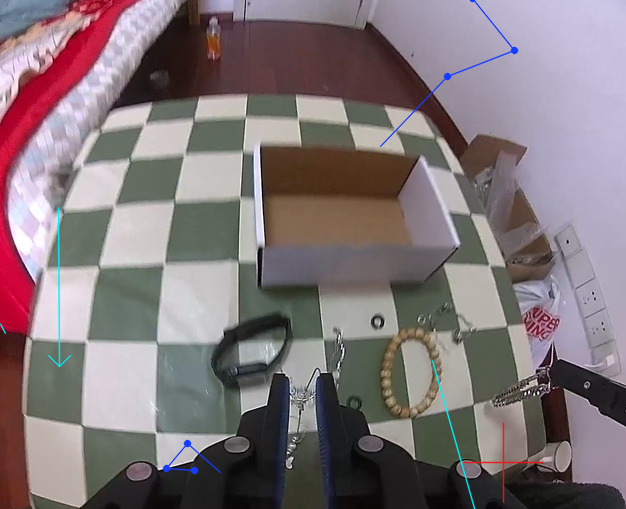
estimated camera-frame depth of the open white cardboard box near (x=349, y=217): 35.3 cm
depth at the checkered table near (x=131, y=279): 27.3 cm
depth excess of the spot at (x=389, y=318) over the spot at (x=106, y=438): 10.5 cm
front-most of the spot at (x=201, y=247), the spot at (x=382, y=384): The spot at (x=382, y=384)
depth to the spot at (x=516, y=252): 79.8 cm
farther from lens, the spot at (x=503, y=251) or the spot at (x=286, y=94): The spot at (x=286, y=94)
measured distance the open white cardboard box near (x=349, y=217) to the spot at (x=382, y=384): 18.2 cm
